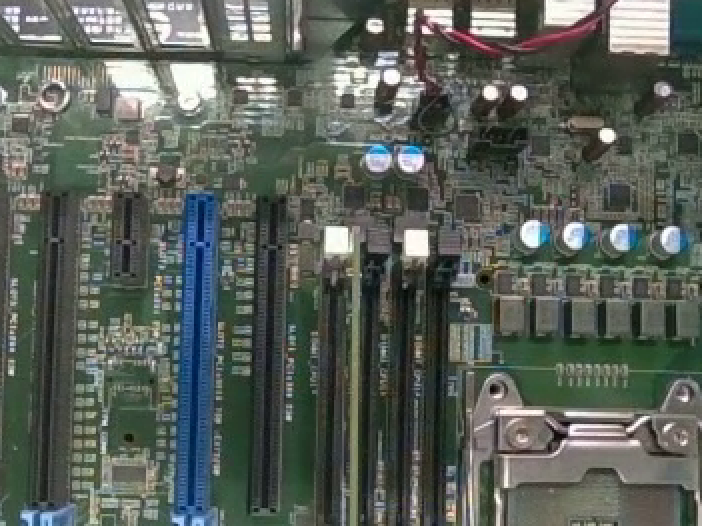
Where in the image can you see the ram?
(355, 419)

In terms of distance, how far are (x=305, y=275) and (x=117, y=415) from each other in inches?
2.71

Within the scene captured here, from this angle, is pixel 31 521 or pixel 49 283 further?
pixel 49 283

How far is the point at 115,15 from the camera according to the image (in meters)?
0.217

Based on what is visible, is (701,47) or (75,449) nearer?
(75,449)

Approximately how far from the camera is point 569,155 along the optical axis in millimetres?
246

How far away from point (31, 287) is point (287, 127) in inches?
3.53

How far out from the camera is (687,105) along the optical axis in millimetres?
252

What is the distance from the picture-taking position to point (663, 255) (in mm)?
239

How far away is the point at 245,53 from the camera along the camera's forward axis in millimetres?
238

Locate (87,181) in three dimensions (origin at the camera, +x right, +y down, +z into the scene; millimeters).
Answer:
(-79, -24, 234)

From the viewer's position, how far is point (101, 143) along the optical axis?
23.6 centimetres

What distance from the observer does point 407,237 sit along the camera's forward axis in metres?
0.219

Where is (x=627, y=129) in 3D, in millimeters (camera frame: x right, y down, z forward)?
(84, -40, 249)

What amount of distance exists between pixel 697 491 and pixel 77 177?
20.5 cm

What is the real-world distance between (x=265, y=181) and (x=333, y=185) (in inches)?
0.80

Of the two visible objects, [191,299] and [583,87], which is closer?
[191,299]

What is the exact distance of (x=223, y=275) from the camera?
0.233 m
